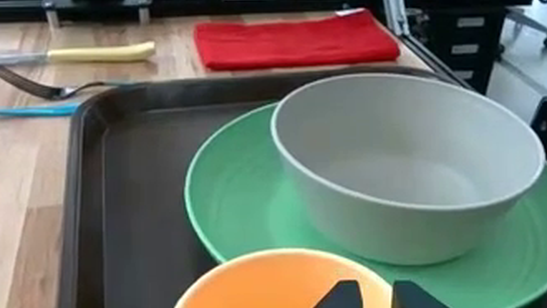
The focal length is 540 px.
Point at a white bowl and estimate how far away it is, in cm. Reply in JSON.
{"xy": [413, 159], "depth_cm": 42.4}
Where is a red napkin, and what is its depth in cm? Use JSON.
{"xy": [342, 38], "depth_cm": 67.3}
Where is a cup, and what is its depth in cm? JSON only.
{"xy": [251, 300], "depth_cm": 21.7}
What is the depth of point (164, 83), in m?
0.505
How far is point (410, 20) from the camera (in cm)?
82.3
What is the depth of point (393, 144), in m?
0.425
